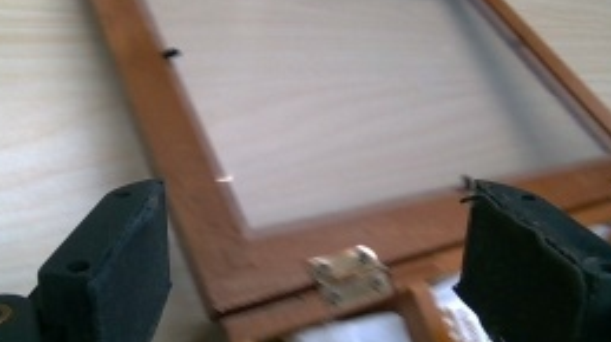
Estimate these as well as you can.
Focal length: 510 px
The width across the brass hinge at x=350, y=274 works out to 1.6 centimetres.
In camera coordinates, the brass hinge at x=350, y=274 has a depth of 15.2 centimetres.
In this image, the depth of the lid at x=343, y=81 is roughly 26.5 centimetres.
